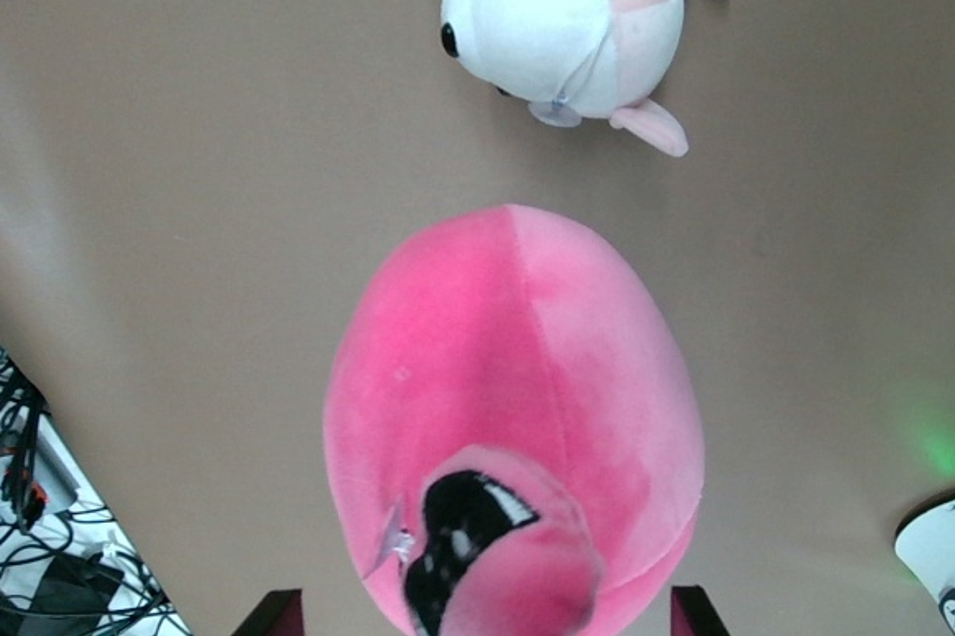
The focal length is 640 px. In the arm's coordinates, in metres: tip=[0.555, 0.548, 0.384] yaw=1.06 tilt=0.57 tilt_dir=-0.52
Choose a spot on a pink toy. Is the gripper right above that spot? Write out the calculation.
Pink toy: pixel (513, 429)
Spot straight below the gripper: (488, 598)
Gap right in the image ≈ 0.005 m
Gap up in the image ≈ 0.017 m
Image right, in the arm's axes = (cos(yaw), sin(yaw)) = (cos(1.06), sin(1.06)) = (0.489, 0.872)
Image up, in the arm's axes = (-sin(yaw), cos(yaw)) = (-0.872, 0.489)
Move = gap right · image right + gap up · image up = 0.005 · (0.489, 0.872) + 0.017 · (-0.872, 0.489) = (-0.012, 0.013) m
New position = tip + move = (0.555, 0.548) + (-0.012, 0.013) = (0.543, 0.561) m
Distance to move = √((-0.012)² + 0.013²) = 0.018 m
Lined up (within 0.02 m)? 0.018 < 0.02, so yes
